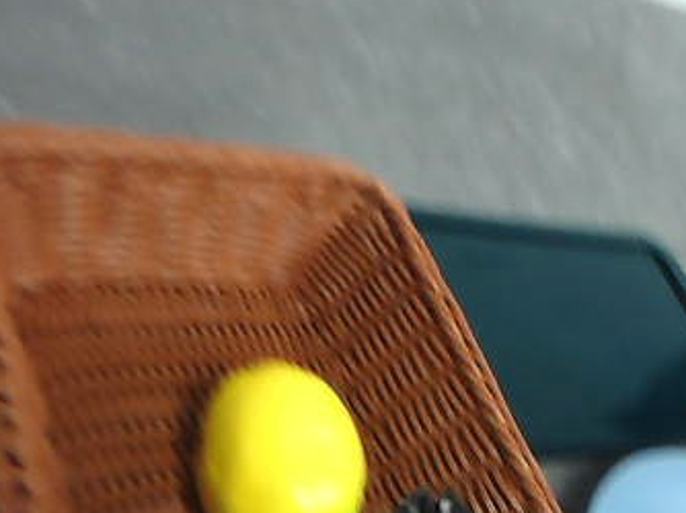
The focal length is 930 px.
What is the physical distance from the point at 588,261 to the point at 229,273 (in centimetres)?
26.4

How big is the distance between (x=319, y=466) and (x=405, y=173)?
0.929ft

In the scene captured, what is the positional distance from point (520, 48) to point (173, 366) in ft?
1.577

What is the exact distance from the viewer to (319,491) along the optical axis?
11.96 inches

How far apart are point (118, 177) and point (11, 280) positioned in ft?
0.181

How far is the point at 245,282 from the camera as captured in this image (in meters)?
0.427

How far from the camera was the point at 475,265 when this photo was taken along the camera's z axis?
527 mm

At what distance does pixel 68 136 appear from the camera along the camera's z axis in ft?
1.186

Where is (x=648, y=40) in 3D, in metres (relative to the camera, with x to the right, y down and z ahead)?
(0.297, -0.211, 0.909)

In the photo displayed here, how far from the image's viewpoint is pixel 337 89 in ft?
1.931

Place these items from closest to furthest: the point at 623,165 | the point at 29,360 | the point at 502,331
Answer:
the point at 29,360
the point at 502,331
the point at 623,165

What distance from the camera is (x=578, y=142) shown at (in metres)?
0.696

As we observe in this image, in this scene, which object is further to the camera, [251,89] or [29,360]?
[251,89]

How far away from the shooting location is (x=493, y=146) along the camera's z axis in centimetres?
63.2

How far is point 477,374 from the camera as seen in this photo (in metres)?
0.375

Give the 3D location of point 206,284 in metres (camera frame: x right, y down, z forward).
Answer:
(-0.059, 0.012, 0.416)

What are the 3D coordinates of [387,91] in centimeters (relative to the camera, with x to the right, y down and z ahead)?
(2.9, -10.7, 61.5)

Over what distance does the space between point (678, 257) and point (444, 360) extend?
0.336m

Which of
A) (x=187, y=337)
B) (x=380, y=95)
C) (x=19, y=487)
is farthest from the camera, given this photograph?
(x=380, y=95)

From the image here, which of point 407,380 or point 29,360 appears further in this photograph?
point 407,380

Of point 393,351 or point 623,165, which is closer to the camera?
point 393,351

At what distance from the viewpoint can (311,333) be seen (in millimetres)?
425

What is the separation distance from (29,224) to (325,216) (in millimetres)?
127
